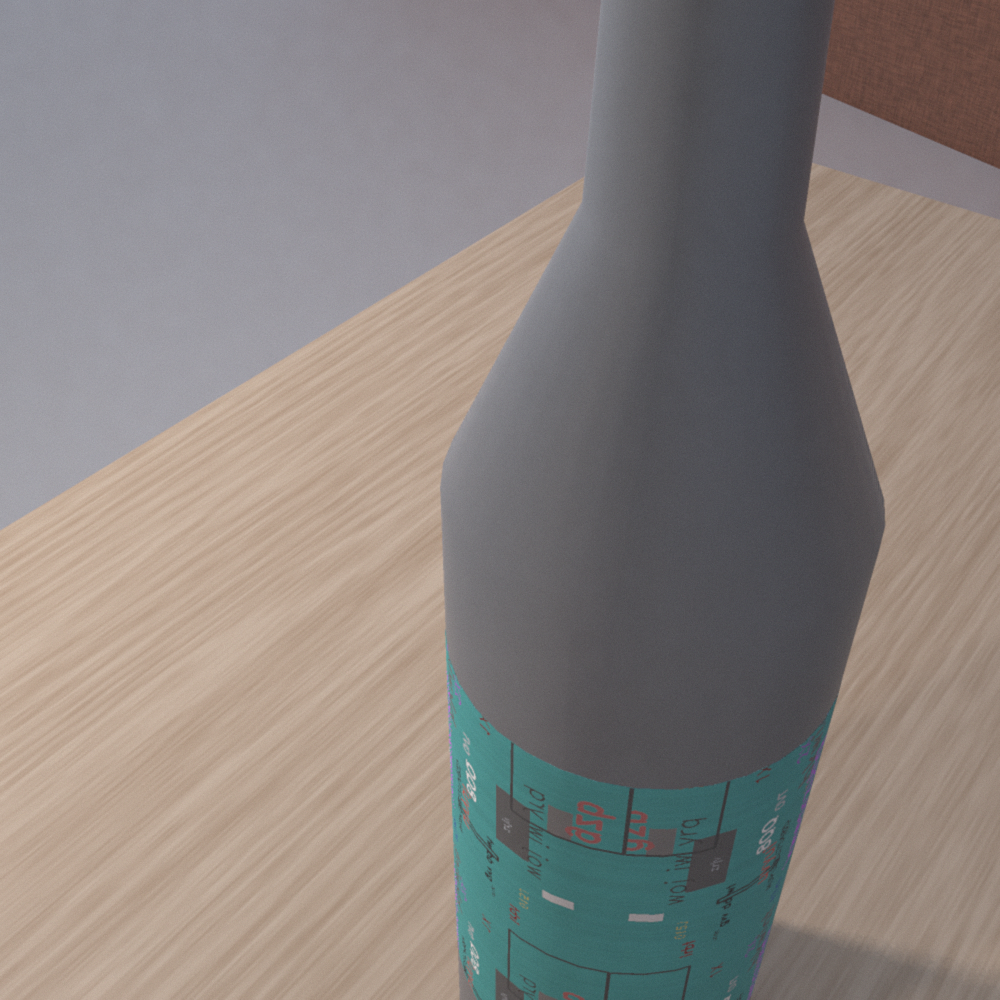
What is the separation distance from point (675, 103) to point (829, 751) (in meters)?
0.290

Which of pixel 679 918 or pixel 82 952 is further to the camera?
pixel 82 952

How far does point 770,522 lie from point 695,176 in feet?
0.169

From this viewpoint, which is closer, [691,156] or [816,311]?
[691,156]

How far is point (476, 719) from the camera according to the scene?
0.217m

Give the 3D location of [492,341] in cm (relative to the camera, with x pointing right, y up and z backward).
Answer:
(-0.4, 7.6, -57.7)

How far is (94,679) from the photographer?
416 millimetres

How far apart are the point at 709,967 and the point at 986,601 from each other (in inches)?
9.76

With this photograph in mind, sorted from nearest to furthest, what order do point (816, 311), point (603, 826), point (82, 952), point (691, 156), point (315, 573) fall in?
point (691, 156)
point (816, 311)
point (603, 826)
point (82, 952)
point (315, 573)

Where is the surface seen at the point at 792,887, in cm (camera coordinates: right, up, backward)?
(8.7, -11.5, -35.6)

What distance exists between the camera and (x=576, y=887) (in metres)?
0.226

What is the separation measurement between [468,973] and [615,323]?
18.5 centimetres

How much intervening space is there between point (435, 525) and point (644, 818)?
0.277 metres

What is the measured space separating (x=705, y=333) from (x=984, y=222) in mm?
575

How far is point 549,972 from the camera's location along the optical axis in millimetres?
250

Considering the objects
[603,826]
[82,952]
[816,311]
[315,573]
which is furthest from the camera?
[315,573]

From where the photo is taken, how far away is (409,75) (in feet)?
10.703

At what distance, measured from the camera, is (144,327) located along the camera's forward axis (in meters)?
2.306

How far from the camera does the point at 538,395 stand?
7.04 inches

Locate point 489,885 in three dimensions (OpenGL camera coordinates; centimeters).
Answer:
(-0.2, -7.9, -24.7)

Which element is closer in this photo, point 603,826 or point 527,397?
point 527,397

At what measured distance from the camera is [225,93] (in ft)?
10.383

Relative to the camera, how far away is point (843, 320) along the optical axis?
23.32 inches
